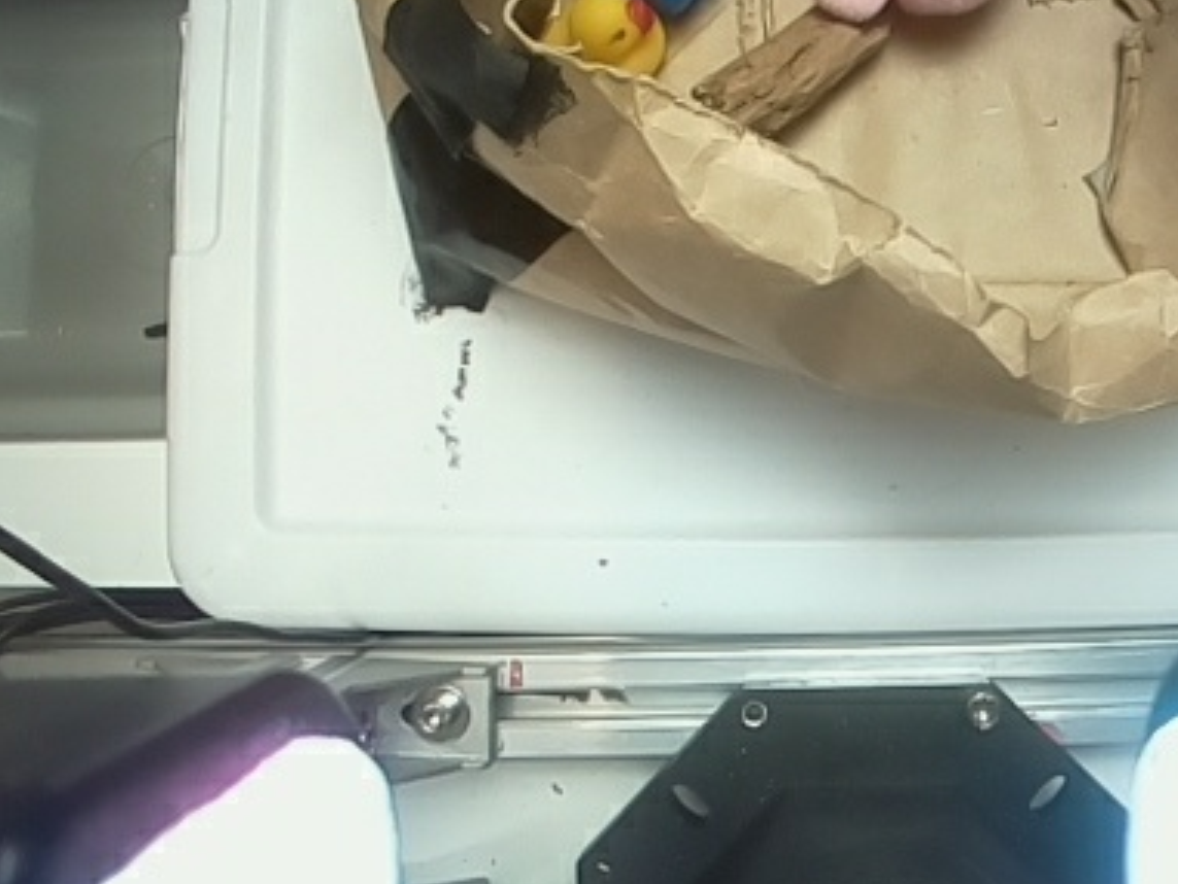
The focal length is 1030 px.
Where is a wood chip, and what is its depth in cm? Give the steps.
Location: (786, 69)
Edges: (774, 36), (819, 103)
Size in the image = √((819 − 774)² + (103 − 36)²) = 81 px
Actual size ≈ 2.2 cm
Distance from the camera = focal length × actual size ÷ size in the image = 1030 × 2.2 ÷ 81 = 28.0 cm
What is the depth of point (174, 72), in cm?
29.8
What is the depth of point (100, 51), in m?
0.300
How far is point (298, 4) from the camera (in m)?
0.296
